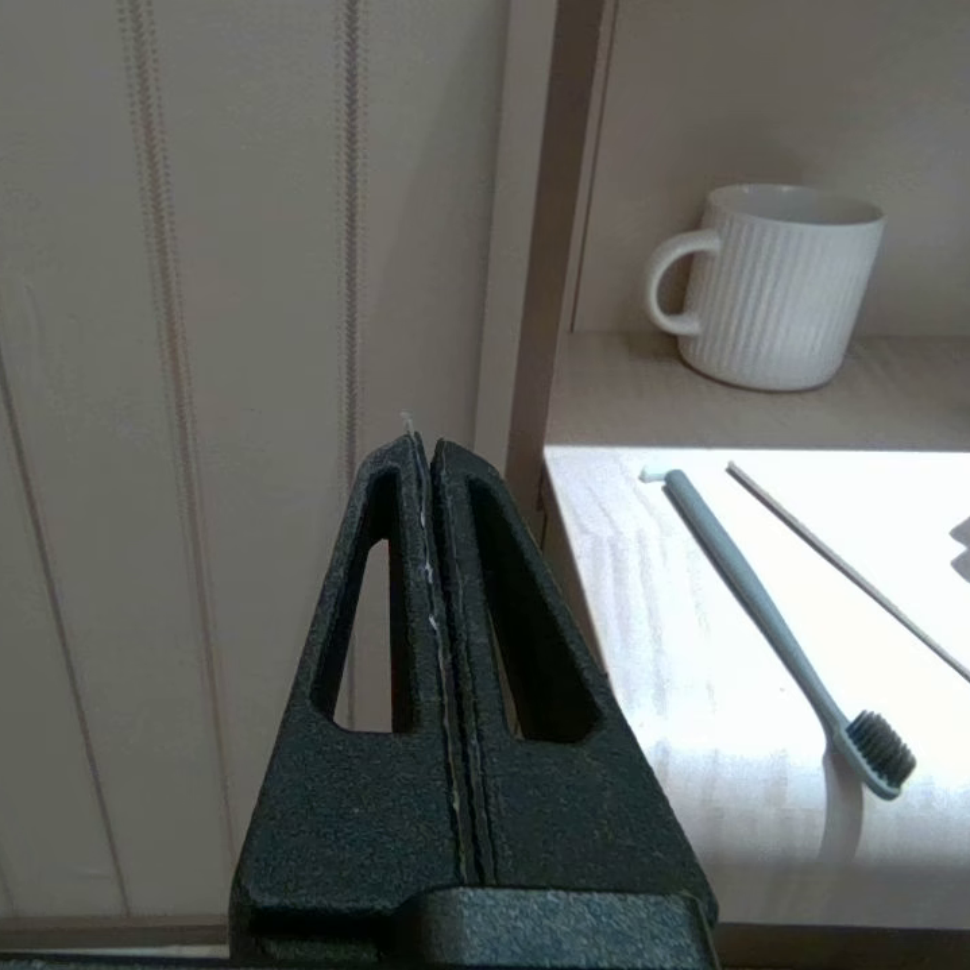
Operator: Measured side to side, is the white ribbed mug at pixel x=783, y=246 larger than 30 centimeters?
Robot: no
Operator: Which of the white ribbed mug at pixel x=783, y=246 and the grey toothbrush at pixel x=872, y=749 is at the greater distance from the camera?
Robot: the white ribbed mug
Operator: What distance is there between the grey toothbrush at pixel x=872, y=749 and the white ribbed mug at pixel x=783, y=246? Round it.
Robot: 0.29 meters
